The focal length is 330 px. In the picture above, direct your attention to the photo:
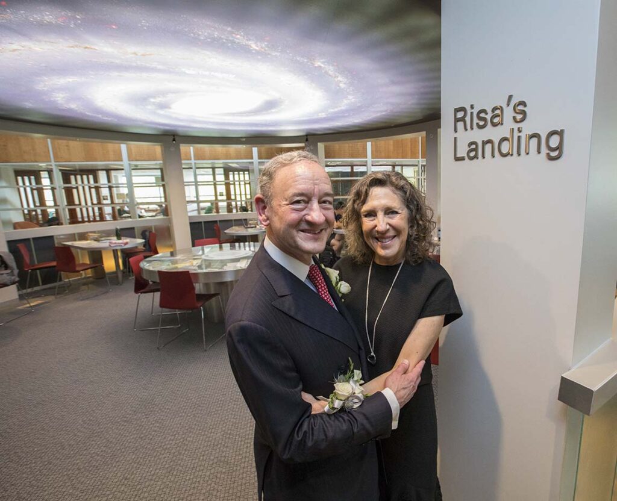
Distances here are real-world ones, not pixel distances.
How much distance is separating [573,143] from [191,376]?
11.8 ft

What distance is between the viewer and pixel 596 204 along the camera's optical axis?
3.55 ft

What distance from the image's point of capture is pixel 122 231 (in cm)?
883

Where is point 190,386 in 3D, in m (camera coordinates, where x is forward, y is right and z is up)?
(3.27, -1.18, -1.36)

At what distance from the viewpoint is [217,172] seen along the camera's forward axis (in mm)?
11289

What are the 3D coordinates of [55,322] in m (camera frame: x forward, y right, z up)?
(5.19, -4.04, -1.15)

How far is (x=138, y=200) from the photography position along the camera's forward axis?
9.38 m

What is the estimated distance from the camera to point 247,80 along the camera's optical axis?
14.2ft

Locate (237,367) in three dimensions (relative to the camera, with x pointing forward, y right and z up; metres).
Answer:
(0.89, -0.19, -0.32)

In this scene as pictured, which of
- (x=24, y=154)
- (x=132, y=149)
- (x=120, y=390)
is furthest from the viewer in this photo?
(x=132, y=149)

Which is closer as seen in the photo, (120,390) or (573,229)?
(573,229)

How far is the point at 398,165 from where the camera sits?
1305 centimetres

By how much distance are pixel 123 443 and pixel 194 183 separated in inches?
371

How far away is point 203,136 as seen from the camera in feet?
28.7

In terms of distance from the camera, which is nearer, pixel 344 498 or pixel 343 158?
pixel 344 498

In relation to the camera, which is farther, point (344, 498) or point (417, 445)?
point (417, 445)

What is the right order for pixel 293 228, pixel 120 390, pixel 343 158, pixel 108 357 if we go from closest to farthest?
1. pixel 293 228
2. pixel 120 390
3. pixel 108 357
4. pixel 343 158

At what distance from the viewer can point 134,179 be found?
30.7 feet

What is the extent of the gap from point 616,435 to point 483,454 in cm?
58

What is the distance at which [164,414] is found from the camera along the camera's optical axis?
2.85 m

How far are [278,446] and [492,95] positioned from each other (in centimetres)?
140

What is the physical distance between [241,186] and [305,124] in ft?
16.0

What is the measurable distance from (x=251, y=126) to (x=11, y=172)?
18.4ft
